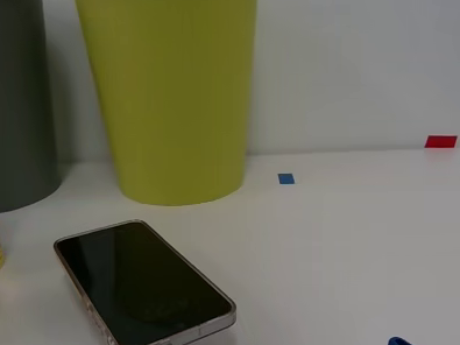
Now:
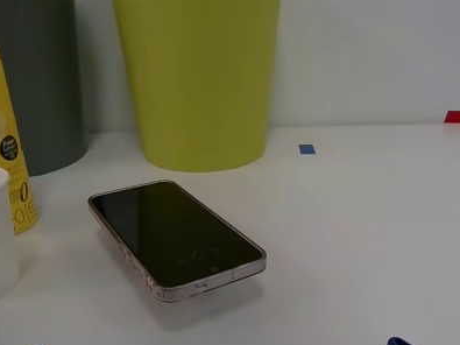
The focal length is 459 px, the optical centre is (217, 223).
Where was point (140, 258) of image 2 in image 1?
[103, 313]
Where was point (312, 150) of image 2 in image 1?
[292, 180]
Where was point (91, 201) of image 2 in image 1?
[56, 245]
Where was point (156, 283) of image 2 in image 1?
[117, 344]
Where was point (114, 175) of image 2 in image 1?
[87, 210]
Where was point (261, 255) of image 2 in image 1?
[230, 308]
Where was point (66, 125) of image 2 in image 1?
[38, 159]
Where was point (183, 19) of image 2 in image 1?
[154, 53]
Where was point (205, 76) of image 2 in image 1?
[178, 109]
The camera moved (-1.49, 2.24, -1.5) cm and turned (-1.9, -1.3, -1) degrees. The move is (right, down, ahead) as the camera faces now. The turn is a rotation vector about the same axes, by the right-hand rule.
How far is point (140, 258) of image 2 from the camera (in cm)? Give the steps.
Match in image 1: (103, 313)
Lens distortion: small
Without the rotation = (103, 313) rotated by (1.9, 1.3, 1) degrees = (113, 295)
Disparity in y = 295 - 258 = 37 px
Pixels from centre = 295 - 223 = 72 px
Depth = (focal length * move down - pixels from centre * move ahead) / disparity = (459 * 2.24 - 72 * (-1.5)) / 37 = (1028.16 - (-108)) / 37 = 1136.16 / 37 = 30.7 cm
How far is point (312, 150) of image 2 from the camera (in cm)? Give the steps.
Match in image 1: (292, 180)
Lens distortion: small
Without the rotation = (292, 180) rotated by (1.9, 1.3, 1) degrees = (304, 166)
Disparity in y = 166 - 150 = 16 px
Pixels from centre = 166 - 223 = -57 px
Depth = (focal length * move down - pixels from centre * move ahead) / disparity = (459 * 2.24 - (-57) * (-1.5)) / 16 = (1028.16 - 85.5) / 16 = 942.66 / 16 = 58.9 cm
